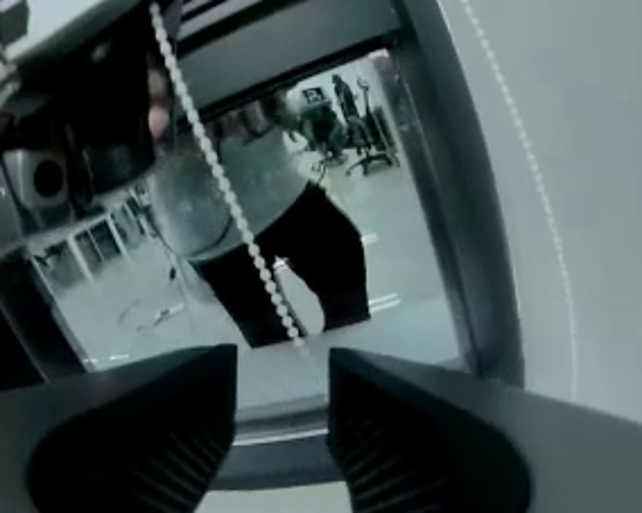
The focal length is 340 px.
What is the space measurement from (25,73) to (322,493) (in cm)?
65.2

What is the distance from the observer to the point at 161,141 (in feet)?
0.526

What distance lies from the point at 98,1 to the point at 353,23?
271mm

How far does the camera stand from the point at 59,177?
14.2cm

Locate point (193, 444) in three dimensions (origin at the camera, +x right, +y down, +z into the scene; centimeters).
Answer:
(-3.3, 5.2, 8.6)

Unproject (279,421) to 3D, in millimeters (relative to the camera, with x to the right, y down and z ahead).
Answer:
(-76, 325, 655)

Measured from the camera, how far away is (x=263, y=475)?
1.906 ft

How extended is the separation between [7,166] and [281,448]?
2.079 ft

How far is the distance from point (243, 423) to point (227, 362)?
0.665 metres

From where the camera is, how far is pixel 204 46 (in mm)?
296

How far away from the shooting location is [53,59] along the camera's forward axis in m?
0.098

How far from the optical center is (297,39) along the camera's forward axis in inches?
11.61

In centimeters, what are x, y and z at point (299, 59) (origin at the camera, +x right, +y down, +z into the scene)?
(-1.8, -19.6, 30.4)

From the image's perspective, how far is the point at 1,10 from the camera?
79 millimetres

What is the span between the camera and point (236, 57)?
0.302 meters

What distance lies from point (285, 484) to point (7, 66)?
0.666 m

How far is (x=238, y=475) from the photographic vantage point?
594 mm
